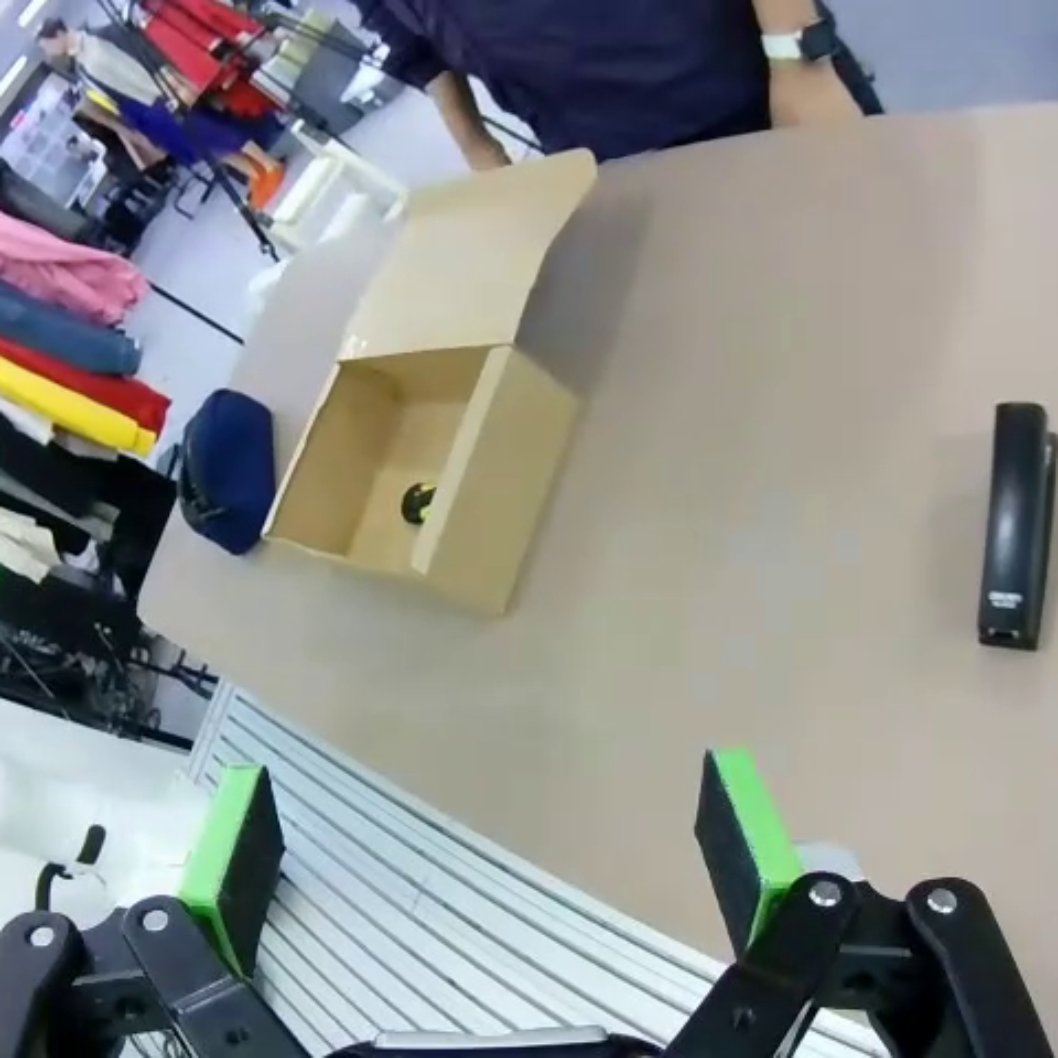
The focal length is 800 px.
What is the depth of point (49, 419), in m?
1.814
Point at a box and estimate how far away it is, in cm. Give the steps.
Location: (437, 402)
Edge pixels: (382, 575), (540, 161)
Size in pixels = √((540 - 382)² + (575 - 161)²) = 443 px
Actual size ≈ 39.5 cm
Distance = focal length × actual size / size in pixels = 800 × 39.5 / 443 = 71.3 cm
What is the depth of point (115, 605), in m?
3.077
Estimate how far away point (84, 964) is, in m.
0.084
